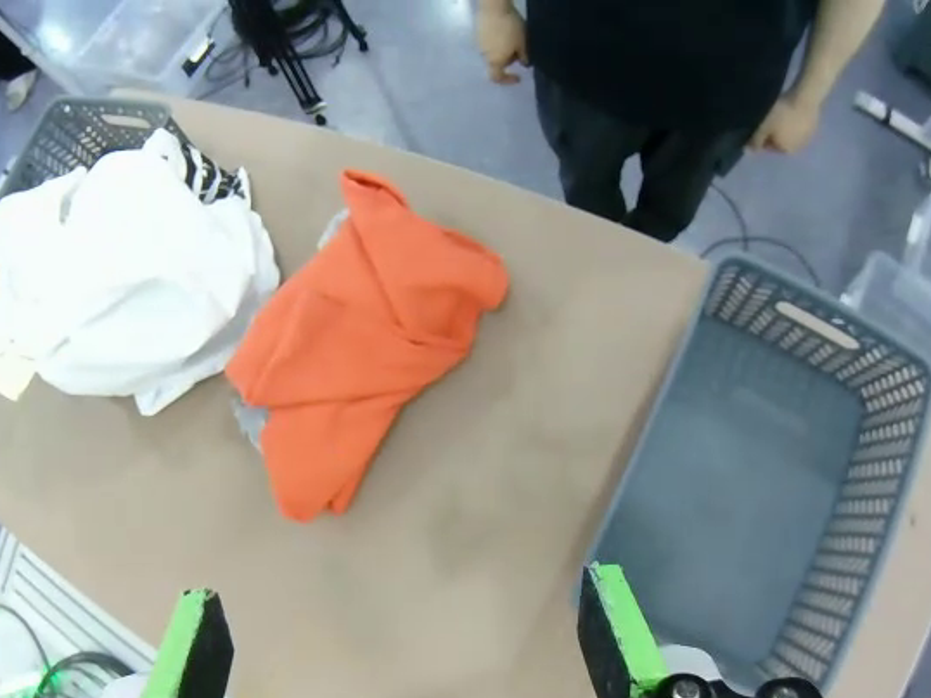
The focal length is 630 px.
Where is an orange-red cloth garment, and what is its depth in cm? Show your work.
Location: (379, 316)
Opposite edges: (268, 472), (431, 223)
Size in pixels = √((431 − 268)² + (472 − 223)²) = 298 px
Real size ≈ 26.4 cm
Depth = focal length × real size ÷ size in pixels = 630 × 26.4 ÷ 298 = 55.8 cm
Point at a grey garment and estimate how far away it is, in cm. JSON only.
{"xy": [590, 139], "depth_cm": 81.7}
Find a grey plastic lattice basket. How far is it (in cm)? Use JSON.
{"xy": [78, 130], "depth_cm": 64.4}
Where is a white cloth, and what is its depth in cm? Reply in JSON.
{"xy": [109, 284], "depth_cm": 50.1}
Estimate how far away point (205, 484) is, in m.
0.619
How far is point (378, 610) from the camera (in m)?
0.572
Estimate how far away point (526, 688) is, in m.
0.540
